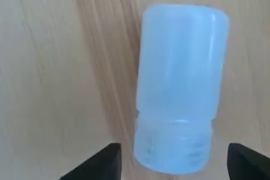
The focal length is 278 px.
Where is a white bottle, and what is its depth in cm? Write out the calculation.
Position in the image: (175, 86)
Opposite edges: (173, 174), (187, 4)
Apparent size = √((187 − 173)² + (174 − 4)²) = 171 px
Physical size ≈ 6.4 cm
Distance from the camera = focal length × physical size / apparent size = 278 × 6.4 / 171 = 10.4 cm
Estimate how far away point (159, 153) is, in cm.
10.6
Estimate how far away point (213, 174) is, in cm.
14.3
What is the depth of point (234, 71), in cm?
13.4
